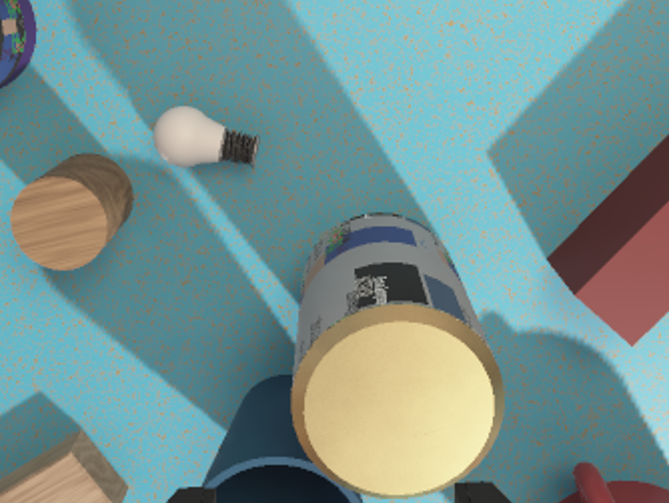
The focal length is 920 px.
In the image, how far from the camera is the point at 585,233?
379 mm

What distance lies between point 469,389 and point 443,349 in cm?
1.5

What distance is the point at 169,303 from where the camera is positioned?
399mm

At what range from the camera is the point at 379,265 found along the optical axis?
313 mm

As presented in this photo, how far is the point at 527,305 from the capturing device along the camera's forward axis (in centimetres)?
40.0

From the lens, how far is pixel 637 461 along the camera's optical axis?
0.422m

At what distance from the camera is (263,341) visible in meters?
0.404

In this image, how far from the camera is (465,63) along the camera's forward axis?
371 millimetres

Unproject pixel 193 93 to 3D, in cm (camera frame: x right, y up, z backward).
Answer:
(-5.7, 6.4, -37.4)

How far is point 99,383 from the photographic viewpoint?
410 millimetres

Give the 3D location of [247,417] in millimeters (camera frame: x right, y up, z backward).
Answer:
(-35, -66, -366)
